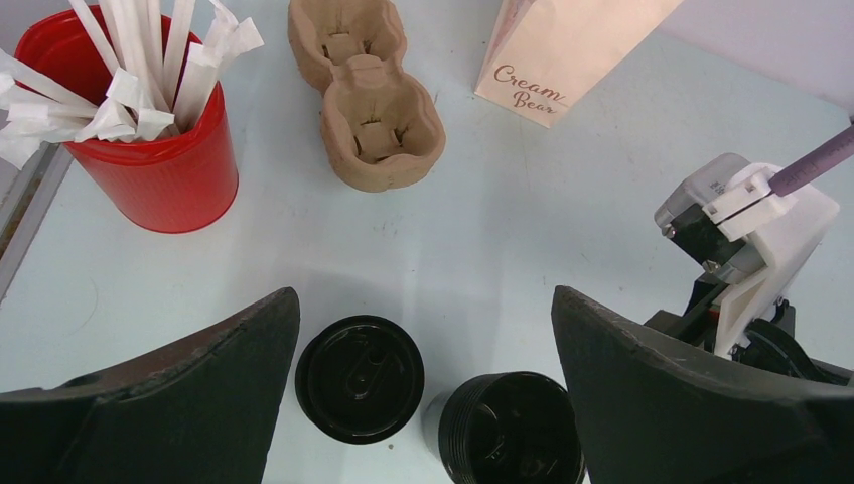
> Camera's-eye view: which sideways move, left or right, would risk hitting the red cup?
left
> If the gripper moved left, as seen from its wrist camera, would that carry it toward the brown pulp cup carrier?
yes
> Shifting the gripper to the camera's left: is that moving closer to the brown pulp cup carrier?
yes
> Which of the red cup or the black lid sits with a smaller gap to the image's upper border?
the red cup
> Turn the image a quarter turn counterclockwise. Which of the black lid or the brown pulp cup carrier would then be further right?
the black lid
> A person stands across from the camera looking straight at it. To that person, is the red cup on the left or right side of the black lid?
right
